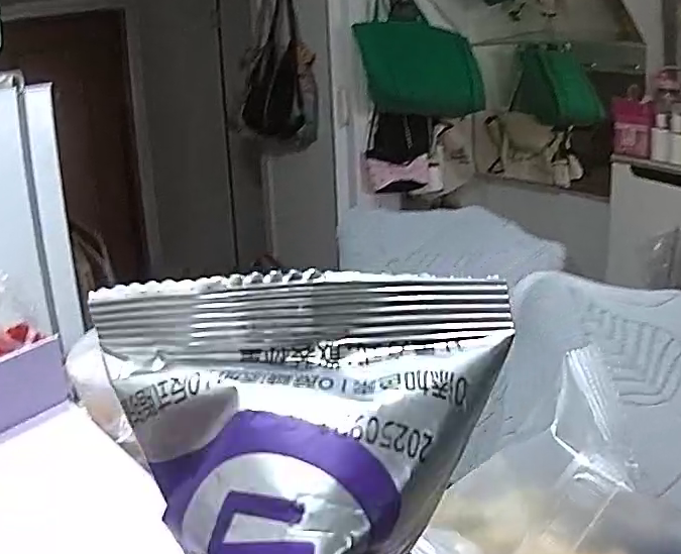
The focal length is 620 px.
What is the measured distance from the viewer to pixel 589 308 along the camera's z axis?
54.4 cm

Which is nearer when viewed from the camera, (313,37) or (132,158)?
(313,37)

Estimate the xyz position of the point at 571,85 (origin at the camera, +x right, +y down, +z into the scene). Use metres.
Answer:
(0.842, -0.742, 2.116)

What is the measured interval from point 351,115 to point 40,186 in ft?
3.857

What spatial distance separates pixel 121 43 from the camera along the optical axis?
10.543 ft

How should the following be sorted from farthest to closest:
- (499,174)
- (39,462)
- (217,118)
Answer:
(217,118) → (499,174) → (39,462)

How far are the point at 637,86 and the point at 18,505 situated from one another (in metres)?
2.069

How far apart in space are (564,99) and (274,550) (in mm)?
2308

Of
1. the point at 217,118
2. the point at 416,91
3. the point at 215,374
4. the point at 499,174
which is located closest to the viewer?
the point at 215,374

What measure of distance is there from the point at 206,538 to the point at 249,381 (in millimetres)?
22

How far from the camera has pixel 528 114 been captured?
2.220m

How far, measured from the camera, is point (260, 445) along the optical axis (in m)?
0.077

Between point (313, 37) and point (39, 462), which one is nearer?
point (39, 462)

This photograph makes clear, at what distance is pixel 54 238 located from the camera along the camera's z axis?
0.837m

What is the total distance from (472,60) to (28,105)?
1.433 metres

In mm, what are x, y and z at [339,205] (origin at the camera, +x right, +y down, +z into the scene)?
(-1, -222, 1912)

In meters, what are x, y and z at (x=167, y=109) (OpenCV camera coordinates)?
(-0.905, -0.951, 3.239)

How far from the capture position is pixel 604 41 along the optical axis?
195.7cm

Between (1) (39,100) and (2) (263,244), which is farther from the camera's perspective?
(2) (263,244)

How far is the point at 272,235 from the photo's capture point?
2451 millimetres

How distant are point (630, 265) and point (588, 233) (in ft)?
1.854

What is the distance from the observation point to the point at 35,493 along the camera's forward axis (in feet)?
1.060

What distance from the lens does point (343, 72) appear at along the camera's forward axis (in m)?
1.815
